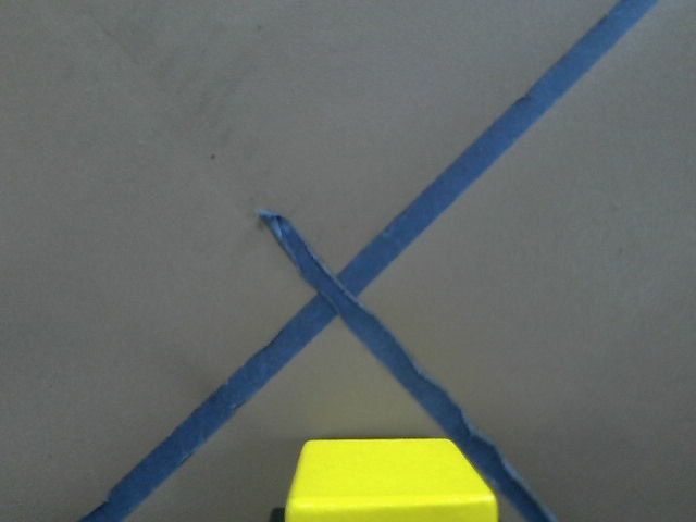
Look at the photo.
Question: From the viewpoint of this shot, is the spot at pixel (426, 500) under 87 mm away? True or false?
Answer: false

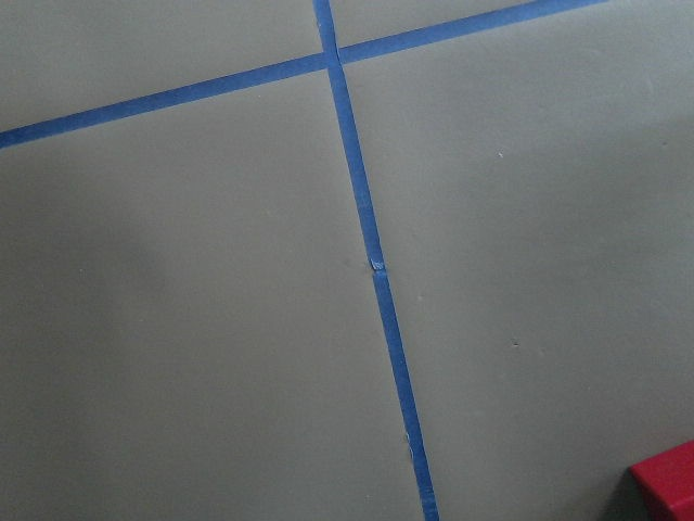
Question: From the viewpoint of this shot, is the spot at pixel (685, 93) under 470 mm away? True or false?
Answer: true

